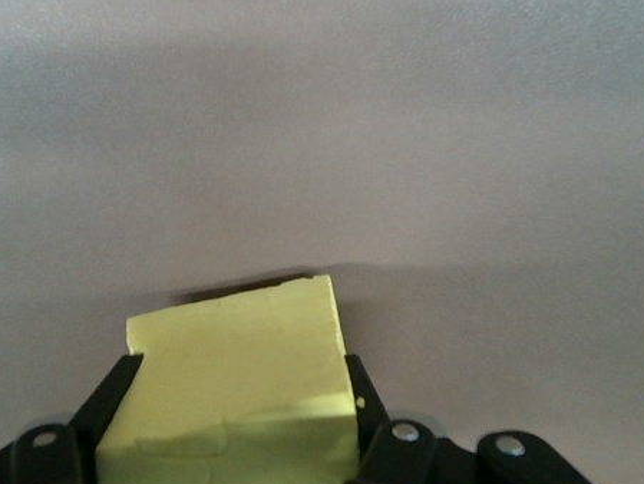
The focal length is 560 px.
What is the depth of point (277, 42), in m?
0.166
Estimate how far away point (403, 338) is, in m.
0.187
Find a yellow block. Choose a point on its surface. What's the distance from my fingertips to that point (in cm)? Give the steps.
Where the fingertips would meet: at (240, 375), depth ~ 16.4 cm
Yellow block: at (234, 421), depth ~ 11.9 cm
Forward = object depth - fingertip depth = 11.9 - 16.4 = -4.5 cm
Right of the fingertips ~ 0.2 cm
Down from the fingertips ~ -0.6 cm
Distance = sqrt(forward**2 + right**2 + down**2) = sqrt((-4.5)**2 + 0.2**2 + (-0.6)**2) = 4.5 cm
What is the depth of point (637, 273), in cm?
17.7
